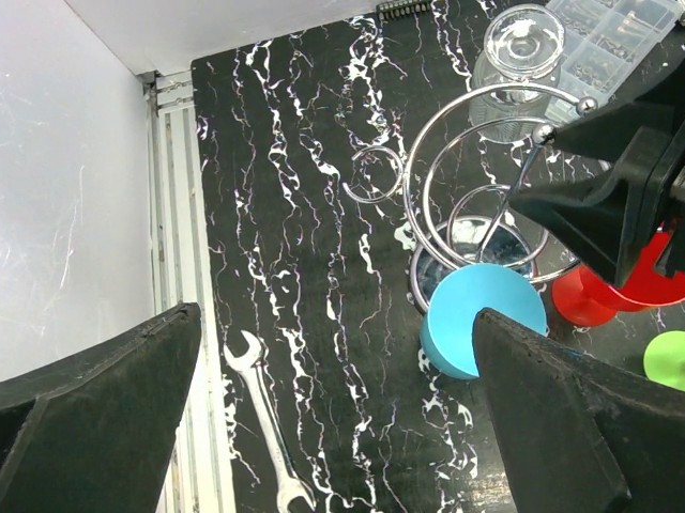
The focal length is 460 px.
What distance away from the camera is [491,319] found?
0.438 feet

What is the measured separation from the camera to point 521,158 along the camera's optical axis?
1.901 feet

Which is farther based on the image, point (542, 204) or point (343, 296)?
point (343, 296)

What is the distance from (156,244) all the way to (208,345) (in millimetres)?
182

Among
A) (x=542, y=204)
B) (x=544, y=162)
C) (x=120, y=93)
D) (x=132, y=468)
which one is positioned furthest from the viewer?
(x=120, y=93)

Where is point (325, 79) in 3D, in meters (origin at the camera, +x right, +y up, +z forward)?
(-0.023, 0.250, 0.656)

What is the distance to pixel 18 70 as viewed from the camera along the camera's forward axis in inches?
18.89

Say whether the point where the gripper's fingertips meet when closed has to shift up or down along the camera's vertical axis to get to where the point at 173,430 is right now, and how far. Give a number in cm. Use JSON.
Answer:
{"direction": "down", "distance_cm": 3.0}

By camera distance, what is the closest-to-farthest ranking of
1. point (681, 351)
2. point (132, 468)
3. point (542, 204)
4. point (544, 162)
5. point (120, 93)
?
point (132, 468) < point (542, 204) < point (681, 351) < point (544, 162) < point (120, 93)

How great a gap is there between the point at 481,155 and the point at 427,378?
0.287m

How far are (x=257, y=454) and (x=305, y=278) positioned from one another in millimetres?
216

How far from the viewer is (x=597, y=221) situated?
0.729 ft

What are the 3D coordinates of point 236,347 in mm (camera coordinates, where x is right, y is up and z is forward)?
(-131, -113, 570)

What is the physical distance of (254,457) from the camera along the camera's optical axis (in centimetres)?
53.6

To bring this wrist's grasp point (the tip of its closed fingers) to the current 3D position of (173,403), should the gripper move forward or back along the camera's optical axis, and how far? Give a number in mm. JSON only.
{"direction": "back", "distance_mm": 22}

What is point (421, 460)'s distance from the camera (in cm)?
50.8

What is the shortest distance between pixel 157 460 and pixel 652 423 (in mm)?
109

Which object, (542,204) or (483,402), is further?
(483,402)

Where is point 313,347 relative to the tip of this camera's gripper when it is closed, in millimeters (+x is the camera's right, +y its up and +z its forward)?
(-33, -92, 410)

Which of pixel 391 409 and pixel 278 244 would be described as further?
pixel 278 244

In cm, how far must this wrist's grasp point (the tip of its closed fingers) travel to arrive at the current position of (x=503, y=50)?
28.2

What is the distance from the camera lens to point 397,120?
0.621 m

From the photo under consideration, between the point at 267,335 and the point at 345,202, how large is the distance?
0.195 meters

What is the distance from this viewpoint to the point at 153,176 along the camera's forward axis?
69.5 cm

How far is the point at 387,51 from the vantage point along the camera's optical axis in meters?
0.651

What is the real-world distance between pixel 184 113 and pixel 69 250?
0.976 ft

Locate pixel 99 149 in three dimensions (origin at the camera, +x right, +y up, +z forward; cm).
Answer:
(-31.5, 13.9, 59.5)
